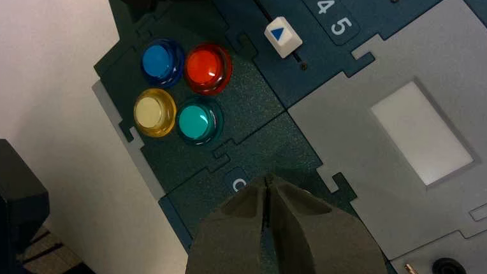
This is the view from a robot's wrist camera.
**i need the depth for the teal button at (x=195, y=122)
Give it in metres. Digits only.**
0.167

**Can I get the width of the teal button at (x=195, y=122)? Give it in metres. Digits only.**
0.021

